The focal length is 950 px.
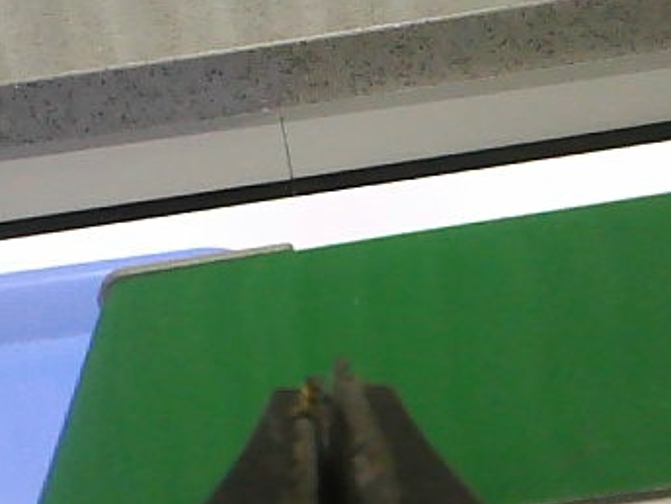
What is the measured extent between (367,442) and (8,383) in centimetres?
37.8

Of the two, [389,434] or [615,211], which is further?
[615,211]

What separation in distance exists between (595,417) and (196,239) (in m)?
0.32

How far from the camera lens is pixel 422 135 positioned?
0.57 meters

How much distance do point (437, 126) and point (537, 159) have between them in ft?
0.21

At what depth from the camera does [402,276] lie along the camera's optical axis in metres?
0.35

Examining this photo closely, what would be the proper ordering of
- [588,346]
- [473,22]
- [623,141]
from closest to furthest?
[588,346] → [473,22] → [623,141]

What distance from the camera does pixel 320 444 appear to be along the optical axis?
10.6 cm

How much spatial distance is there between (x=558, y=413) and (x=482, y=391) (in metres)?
0.02

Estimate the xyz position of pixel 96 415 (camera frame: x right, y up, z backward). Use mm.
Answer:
(-77, -52, -310)

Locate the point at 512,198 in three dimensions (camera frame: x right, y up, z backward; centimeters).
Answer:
(9.8, 3.0, -52.9)

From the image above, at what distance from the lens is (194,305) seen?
35.5cm

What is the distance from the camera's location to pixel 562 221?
0.36 metres

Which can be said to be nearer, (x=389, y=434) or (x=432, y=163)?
(x=389, y=434)

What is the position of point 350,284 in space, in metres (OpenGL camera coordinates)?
(0.005, -0.012, -0.351)

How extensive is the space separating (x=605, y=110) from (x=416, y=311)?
0.931 ft

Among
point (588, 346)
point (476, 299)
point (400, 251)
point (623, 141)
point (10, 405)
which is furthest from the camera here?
point (623, 141)

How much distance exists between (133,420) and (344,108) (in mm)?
291

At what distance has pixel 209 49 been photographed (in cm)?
53.5

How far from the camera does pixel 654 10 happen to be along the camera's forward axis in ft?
1.71

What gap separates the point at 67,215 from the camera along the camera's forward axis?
23.10 inches

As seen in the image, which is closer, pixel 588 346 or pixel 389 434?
pixel 389 434

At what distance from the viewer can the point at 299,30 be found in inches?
21.31
